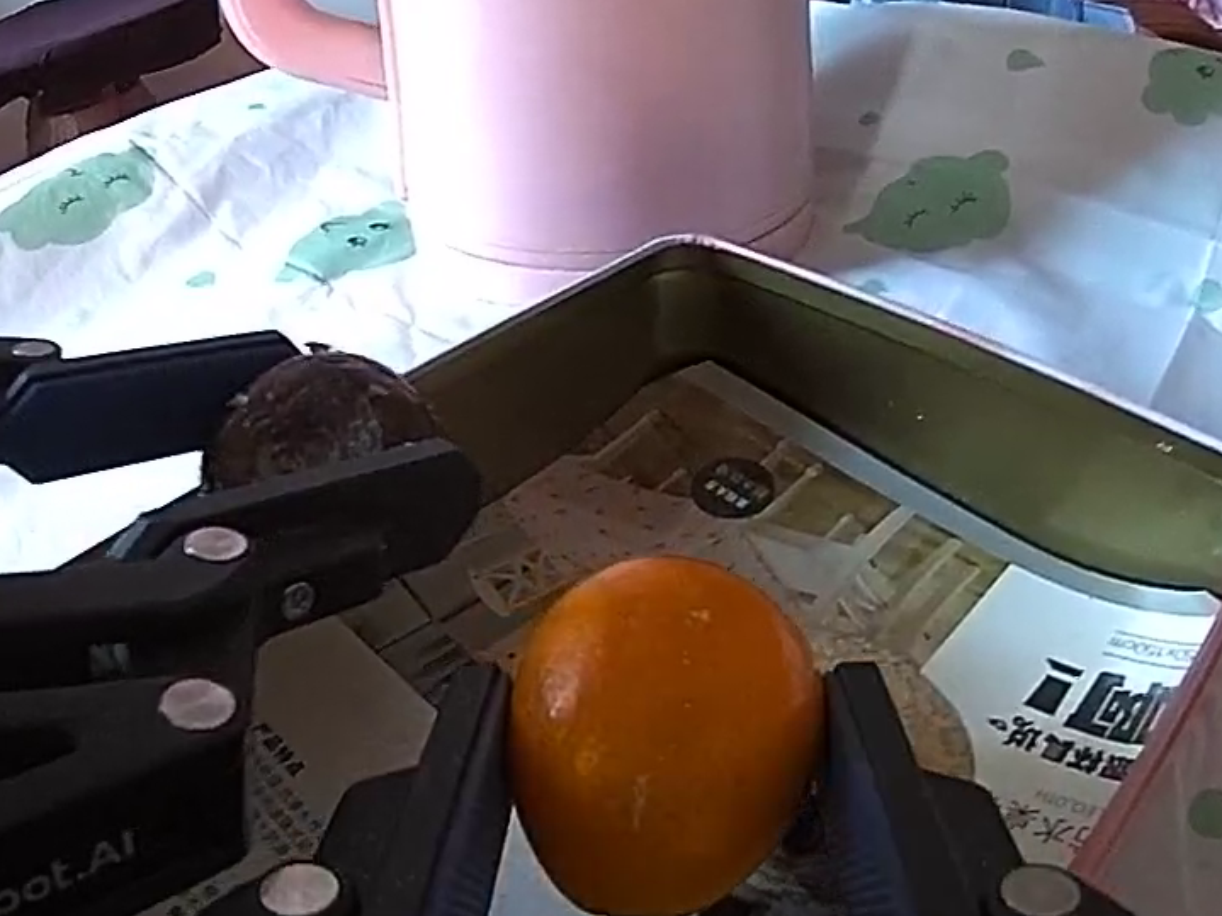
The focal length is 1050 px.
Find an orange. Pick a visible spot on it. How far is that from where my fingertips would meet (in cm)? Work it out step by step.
Where the fingertips would meet: pixel (667, 710), depth ≈ 12.9 cm
Orange: pixel (668, 697), depth ≈ 10.3 cm
Forward = object depth - fingertip depth = 10.3 - 12.9 = -2.6 cm
Right of the fingertips ≈ 0.0 cm
Down from the fingertips ≈ -0.9 cm
Straight-line distance = √(forward² + right² + down²) = √((-2.6)² + 0.0² + (-0.9)²) = 2.8 cm
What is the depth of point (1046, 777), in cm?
16.6
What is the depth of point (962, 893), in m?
0.077
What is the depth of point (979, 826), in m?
0.086
